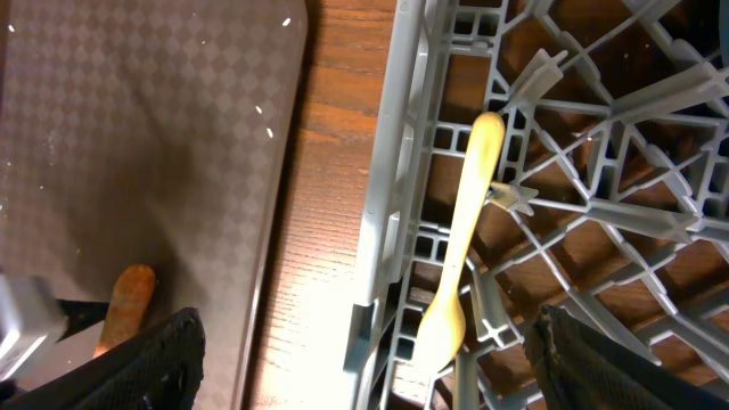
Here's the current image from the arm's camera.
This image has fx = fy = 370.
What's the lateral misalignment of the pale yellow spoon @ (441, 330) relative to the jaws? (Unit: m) right 0.05 metres
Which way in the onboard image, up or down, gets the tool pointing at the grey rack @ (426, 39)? up
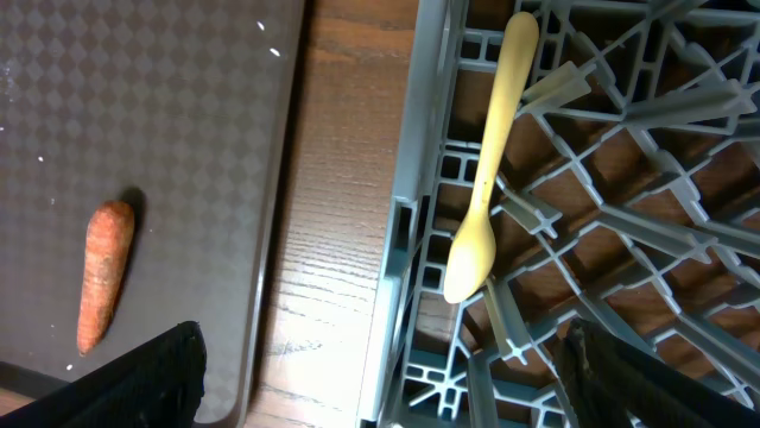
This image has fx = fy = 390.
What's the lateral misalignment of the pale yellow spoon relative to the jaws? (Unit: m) right 0.05 metres
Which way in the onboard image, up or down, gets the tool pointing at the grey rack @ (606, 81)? up
